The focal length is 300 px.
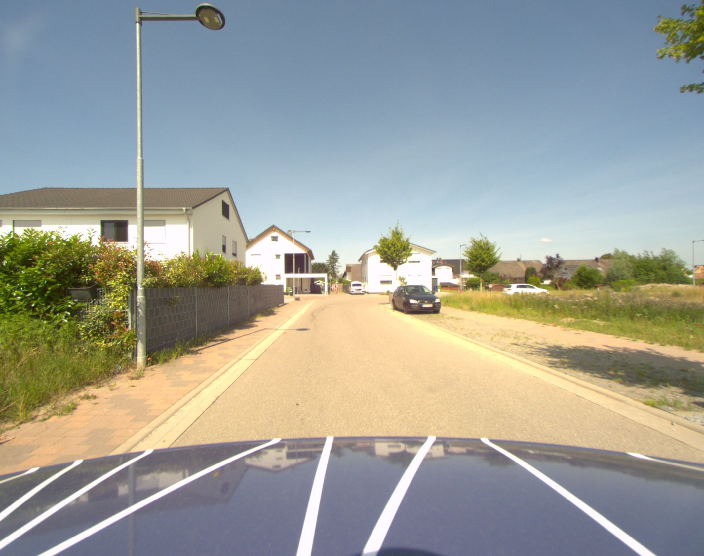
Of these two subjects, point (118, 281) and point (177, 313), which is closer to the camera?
point (118, 281)

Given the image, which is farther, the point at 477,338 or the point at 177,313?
the point at 477,338

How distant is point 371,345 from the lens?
26.8 ft

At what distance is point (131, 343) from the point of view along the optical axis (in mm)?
5075

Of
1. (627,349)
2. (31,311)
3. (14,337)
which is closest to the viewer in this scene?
(14,337)

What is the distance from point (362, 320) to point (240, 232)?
18.3 m

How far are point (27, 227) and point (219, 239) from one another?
10393 millimetres

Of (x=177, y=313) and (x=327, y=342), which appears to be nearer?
(x=177, y=313)

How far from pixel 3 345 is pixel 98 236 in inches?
625

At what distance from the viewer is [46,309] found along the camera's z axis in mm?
4838

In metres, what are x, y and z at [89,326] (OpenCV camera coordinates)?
(-4.72, 0.88, 5.03)

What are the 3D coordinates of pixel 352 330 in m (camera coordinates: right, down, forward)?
(-0.02, 1.90, 10.93)

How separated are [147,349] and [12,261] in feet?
9.01

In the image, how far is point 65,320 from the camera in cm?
503

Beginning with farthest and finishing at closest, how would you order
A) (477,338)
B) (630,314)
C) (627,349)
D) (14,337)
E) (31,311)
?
(630,314), (477,338), (627,349), (31,311), (14,337)

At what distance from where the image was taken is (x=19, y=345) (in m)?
4.04

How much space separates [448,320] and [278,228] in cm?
3288

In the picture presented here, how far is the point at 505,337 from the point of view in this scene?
9.02 meters

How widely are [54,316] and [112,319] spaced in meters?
0.80

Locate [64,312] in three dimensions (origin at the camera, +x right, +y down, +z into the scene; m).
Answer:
(-4.84, 0.57, 4.68)

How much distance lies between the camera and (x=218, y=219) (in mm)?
21423

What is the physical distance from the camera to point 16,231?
1594cm

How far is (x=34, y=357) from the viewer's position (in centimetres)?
408
